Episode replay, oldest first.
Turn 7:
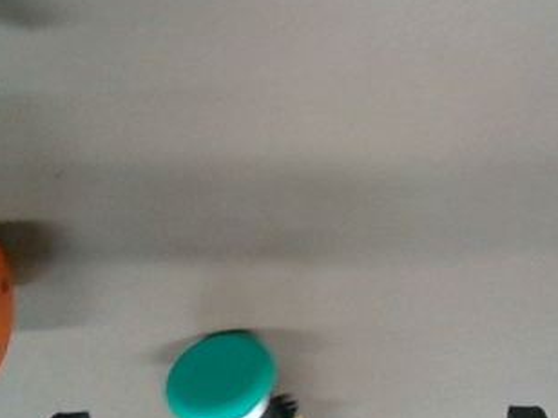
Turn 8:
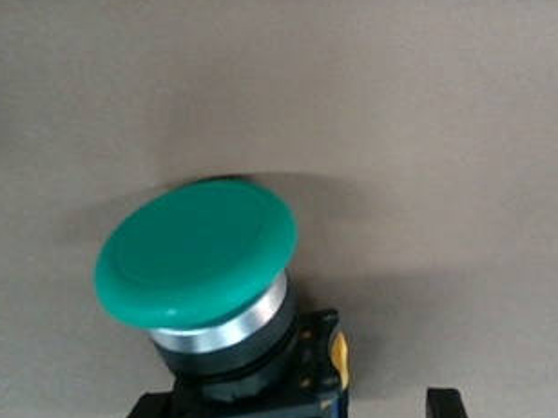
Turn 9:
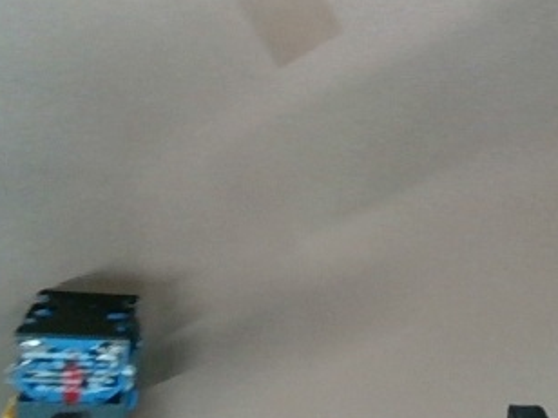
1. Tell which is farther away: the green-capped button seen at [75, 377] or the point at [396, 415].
the point at [396, 415]
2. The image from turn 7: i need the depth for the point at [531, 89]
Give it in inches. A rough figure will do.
8 inches
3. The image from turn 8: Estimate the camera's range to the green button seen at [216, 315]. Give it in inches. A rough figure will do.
5 inches
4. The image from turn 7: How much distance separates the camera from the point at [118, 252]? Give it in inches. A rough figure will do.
10 inches
